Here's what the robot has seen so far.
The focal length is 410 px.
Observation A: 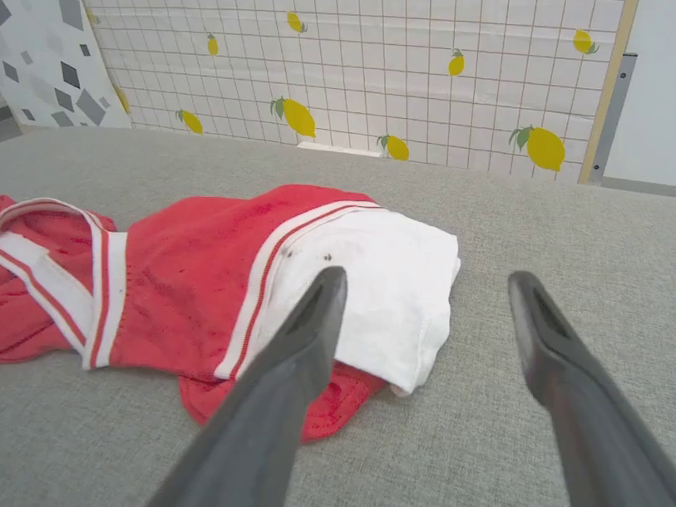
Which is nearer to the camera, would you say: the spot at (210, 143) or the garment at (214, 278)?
The garment at (214, 278).
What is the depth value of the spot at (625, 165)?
918mm.
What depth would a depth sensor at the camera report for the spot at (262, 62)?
1003mm.
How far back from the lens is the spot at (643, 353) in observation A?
200mm.
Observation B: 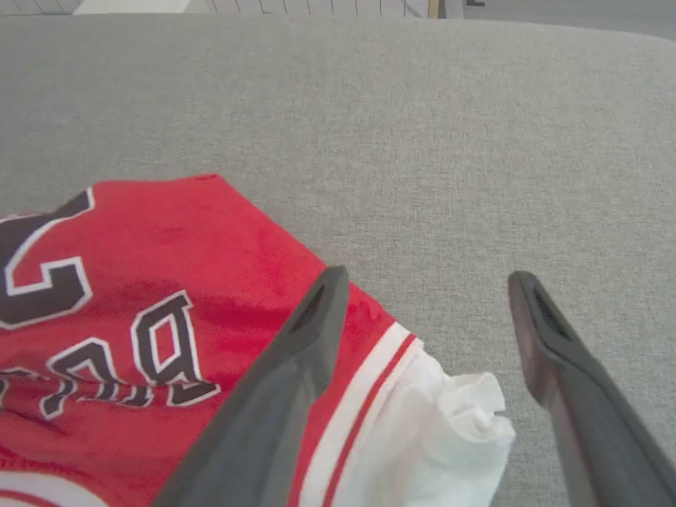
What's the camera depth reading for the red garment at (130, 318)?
188mm.
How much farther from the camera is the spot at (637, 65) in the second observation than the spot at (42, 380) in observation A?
73mm.
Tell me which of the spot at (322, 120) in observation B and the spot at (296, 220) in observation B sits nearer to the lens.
The spot at (296, 220) in observation B.
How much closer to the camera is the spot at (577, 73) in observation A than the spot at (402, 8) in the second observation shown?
114mm.
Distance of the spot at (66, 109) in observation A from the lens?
1416mm.
